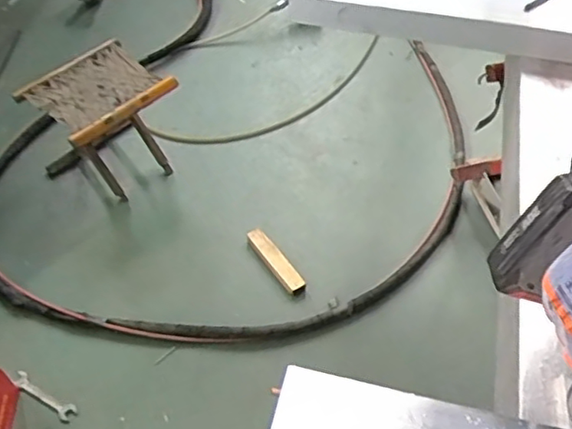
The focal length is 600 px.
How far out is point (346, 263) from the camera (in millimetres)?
1285

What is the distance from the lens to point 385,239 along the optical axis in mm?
1325

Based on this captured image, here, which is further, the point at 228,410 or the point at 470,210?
the point at 470,210

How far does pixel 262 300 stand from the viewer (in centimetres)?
121.8

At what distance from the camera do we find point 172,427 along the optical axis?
108.5 centimetres

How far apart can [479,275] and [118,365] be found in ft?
2.508

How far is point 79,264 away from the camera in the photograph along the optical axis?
1.291 meters

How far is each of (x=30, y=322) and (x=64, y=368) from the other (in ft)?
0.399

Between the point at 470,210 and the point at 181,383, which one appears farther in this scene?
the point at 470,210

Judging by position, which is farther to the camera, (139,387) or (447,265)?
(447,265)

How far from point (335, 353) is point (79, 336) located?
50.5 cm

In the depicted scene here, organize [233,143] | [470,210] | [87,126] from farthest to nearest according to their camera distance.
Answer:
1. [233,143]
2. [470,210]
3. [87,126]

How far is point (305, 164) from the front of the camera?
1488mm

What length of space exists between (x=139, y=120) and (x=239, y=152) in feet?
0.846

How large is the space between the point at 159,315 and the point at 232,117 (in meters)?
0.603

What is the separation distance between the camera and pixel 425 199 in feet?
4.566

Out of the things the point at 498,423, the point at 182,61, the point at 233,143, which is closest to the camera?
the point at 498,423

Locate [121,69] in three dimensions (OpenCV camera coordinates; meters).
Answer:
(-0.363, -0.320, 1.313)

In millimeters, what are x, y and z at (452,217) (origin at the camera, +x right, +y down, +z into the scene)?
(374, 7, 1343)

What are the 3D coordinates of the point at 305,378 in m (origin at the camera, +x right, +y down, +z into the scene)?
(0.017, 0.144, 0.521)

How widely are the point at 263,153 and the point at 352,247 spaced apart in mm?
361

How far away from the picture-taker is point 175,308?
1199mm

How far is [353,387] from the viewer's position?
0.516 metres
